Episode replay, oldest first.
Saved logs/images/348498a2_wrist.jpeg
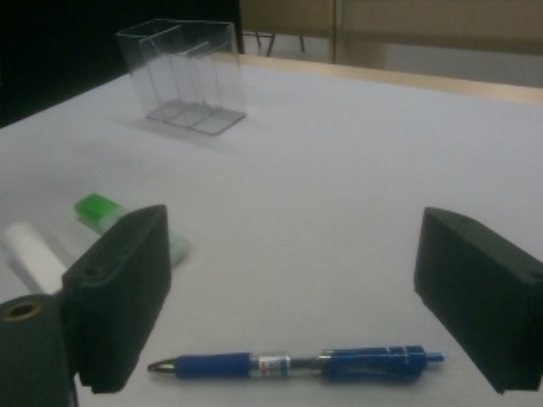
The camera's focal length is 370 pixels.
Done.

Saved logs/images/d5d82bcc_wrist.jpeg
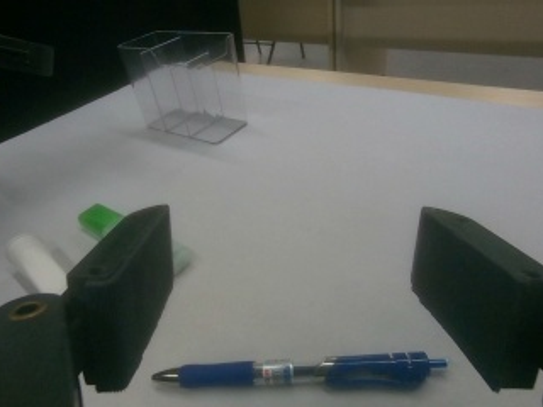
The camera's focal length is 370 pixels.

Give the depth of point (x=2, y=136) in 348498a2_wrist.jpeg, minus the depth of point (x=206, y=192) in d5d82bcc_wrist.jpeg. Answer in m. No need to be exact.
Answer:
0.13m
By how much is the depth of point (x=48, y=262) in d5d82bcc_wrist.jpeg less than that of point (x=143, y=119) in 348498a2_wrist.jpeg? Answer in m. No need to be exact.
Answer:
0.21m
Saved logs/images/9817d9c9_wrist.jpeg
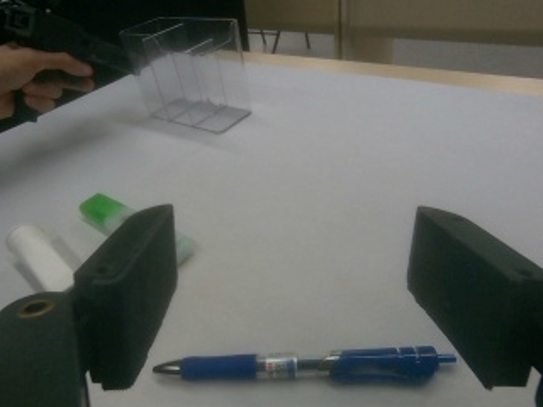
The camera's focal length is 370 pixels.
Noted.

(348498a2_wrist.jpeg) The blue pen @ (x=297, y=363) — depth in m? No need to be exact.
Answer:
0.18m
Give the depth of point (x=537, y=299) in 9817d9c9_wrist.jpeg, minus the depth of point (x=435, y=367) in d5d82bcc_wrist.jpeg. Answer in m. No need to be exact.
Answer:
-0.11m
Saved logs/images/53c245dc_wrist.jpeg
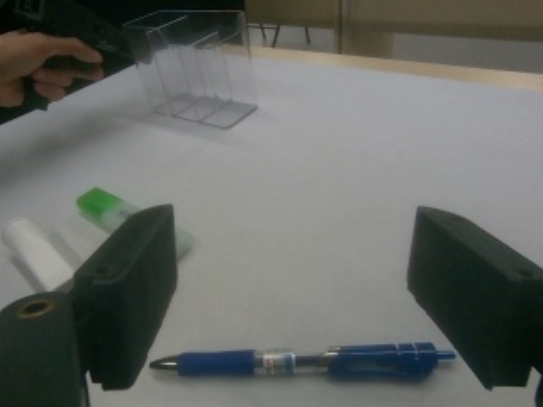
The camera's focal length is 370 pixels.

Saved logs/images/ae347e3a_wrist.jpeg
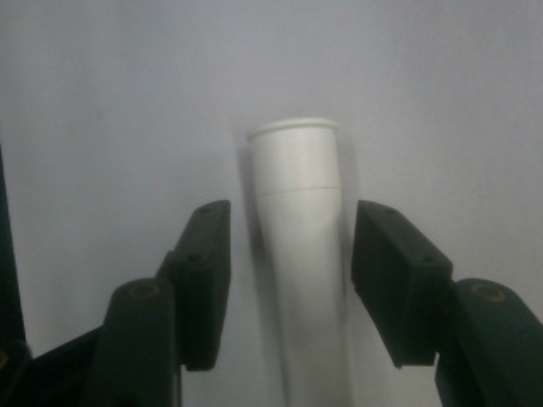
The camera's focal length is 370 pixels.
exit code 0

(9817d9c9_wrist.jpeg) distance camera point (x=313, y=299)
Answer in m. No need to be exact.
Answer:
0.22m
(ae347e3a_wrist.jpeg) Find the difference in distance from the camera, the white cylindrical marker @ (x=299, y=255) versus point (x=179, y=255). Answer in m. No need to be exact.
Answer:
0.03m
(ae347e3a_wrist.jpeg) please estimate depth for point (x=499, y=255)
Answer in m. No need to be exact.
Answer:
0.12m
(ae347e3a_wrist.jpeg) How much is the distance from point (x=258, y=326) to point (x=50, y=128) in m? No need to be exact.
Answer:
0.10m
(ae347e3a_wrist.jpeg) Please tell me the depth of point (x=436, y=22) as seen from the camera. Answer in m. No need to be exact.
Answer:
0.12m
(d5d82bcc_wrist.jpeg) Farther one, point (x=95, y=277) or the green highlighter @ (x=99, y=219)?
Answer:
The green highlighter @ (x=99, y=219)
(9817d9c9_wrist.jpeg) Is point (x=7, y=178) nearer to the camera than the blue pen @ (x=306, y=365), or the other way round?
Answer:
The blue pen @ (x=306, y=365)
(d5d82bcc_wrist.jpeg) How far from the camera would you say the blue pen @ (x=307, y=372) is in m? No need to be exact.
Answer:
0.18m
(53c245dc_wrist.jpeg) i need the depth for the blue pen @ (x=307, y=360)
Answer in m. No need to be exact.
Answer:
0.18m
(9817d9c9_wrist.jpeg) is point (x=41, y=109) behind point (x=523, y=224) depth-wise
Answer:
Yes
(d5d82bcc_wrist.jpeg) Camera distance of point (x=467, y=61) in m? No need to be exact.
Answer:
2.10m
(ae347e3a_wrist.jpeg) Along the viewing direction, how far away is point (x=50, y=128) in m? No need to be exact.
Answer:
0.12m
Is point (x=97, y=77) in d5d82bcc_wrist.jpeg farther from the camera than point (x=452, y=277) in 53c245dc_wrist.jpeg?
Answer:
Yes
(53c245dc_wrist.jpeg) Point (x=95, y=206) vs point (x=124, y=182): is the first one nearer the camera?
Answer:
Yes
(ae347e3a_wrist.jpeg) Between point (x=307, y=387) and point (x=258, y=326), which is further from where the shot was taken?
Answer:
Point (x=258, y=326)
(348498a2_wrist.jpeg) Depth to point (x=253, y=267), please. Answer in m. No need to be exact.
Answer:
0.25m
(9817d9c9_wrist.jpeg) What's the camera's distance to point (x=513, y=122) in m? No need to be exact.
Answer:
0.34m
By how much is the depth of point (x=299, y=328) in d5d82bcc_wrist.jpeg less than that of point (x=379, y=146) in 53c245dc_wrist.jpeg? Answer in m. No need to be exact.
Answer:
0.12m
